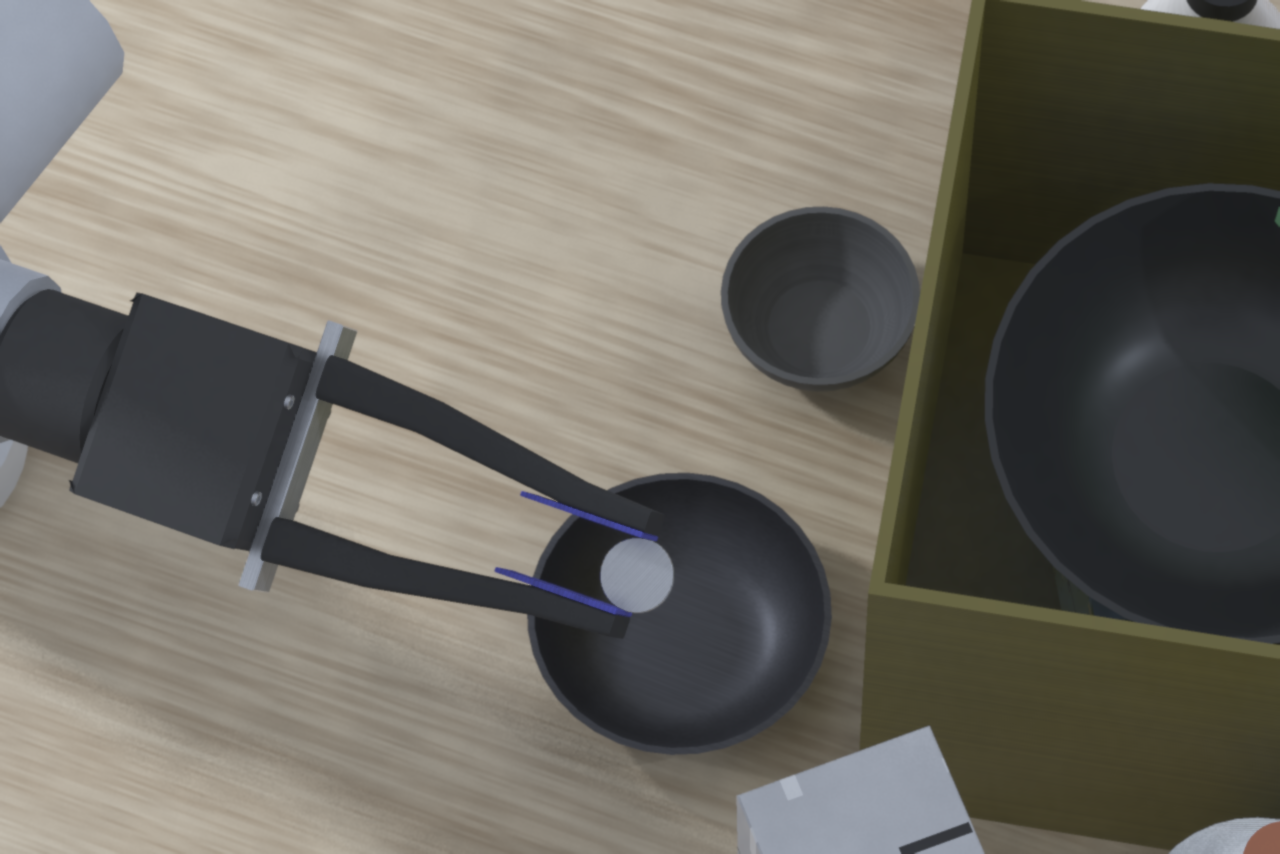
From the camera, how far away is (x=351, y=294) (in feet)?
6.081

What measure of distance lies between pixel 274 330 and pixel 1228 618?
1.485ft

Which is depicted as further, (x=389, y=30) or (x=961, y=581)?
(x=389, y=30)

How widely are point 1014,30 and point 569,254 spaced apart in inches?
10.64

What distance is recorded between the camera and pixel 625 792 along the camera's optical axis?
1754 millimetres

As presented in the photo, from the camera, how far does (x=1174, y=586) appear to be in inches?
65.29

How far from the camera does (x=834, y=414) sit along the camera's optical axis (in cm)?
182.3

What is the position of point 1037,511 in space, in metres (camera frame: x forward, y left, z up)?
(1.645, -0.154, -0.033)

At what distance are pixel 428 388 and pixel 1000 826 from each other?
312mm

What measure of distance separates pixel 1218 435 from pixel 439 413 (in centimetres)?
40.5

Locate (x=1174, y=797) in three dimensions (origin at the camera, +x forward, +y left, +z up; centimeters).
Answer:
(168.1, -21.1, -14.6)

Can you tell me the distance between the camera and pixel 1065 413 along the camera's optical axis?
168.2cm

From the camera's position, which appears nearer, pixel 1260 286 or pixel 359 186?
pixel 1260 286

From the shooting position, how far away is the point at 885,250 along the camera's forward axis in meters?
1.826

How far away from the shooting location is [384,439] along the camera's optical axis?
5.984ft

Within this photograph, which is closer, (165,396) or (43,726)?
(165,396)

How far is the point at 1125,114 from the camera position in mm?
1715
